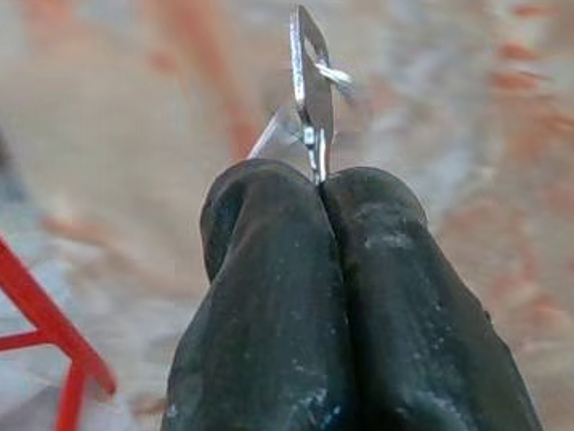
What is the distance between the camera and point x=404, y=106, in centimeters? approx. 38.5 centimeters
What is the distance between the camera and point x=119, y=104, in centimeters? approx. 37.8 centimeters
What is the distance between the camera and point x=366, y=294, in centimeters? approx. 6.5 centimeters
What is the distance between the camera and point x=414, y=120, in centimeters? approx. 39.2 centimeters
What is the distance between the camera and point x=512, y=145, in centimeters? approx. 40.7 centimeters
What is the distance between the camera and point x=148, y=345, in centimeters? approx. 51.5 centimeters
